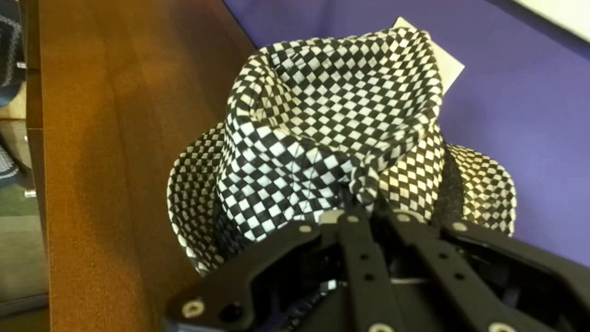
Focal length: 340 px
<question>Do you think the point at (545, 218) or the point at (280, 247) is closer to the camera?</question>
<answer>point at (280, 247)</answer>
<question>In three-dimensional space, how far apart are the point at (421, 296) and the point at (41, 50)? I need it in centimeters. Round it. Leave out the unit.</question>
<answer>60</answer>
<question>Please report the distance between the lens and the point at (41, 50). I need it in centimeters. Round it. Leave out the unit.</question>
<answer>49</answer>
<question>Tell me the distance between the point at (280, 247) and the point at (217, 276). I need it in centimeters. Round it. Leave out the unit.</question>
<answer>2</answer>
<question>What's the depth of the point at (217, 276) in this frame? I need it in centimeters. Round it. Leave out the unit.</question>
<answer>10</answer>
